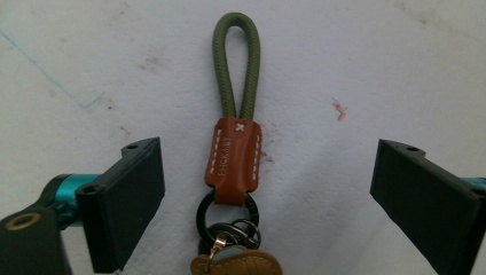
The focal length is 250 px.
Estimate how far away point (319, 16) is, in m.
0.156
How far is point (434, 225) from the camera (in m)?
0.067
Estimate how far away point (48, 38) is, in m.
0.140
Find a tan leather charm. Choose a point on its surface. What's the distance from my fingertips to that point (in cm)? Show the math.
Where the fingertips would meet: pixel (264, 154), depth: about 11.4 cm
Tan leather charm: pixel (233, 163), depth: about 11.0 cm
Forward = object depth - fingertip depth = 11.0 - 11.4 = -0.4 cm
Right of the fingertips: about -1.4 cm
Down from the fingertips: about 0.4 cm
Straight-line distance = sqrt(forward^2 + right^2 + down^2) = sqrt((-0.4)^2 + (-1.4)^2 + 0.4^2) = 1.5 cm
